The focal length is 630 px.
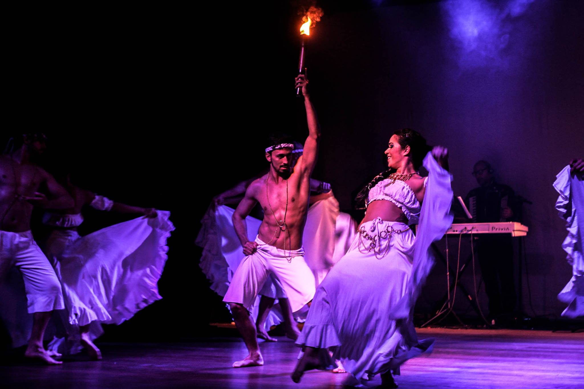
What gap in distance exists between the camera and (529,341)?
6387mm

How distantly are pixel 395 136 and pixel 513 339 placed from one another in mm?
3558

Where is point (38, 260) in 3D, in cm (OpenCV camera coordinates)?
(-211, 55, 524)

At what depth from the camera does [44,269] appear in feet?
17.2

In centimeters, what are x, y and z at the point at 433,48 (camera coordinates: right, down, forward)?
(217, -223, 962)

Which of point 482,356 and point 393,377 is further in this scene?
point 482,356

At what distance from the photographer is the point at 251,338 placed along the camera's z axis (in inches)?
192

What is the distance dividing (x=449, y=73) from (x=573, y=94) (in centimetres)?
176

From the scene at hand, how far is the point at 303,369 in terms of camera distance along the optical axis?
3.52m

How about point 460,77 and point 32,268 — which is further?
point 460,77

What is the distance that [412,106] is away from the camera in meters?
9.67

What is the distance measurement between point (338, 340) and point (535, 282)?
6.14 m

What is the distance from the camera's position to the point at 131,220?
6.52 meters

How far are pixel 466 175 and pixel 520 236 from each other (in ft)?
3.85

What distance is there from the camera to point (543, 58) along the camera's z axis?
8.91 meters

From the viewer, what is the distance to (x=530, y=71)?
9000mm

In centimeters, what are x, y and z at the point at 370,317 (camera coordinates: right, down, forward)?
(46, 72, 365)

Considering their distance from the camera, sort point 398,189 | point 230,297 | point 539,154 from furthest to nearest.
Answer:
1. point 539,154
2. point 230,297
3. point 398,189

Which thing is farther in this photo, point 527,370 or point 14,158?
point 14,158

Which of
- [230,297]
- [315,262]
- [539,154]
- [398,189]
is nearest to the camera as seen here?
[398,189]

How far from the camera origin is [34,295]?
515cm

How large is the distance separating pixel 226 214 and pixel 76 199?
155 cm

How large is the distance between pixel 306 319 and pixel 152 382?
1072 millimetres
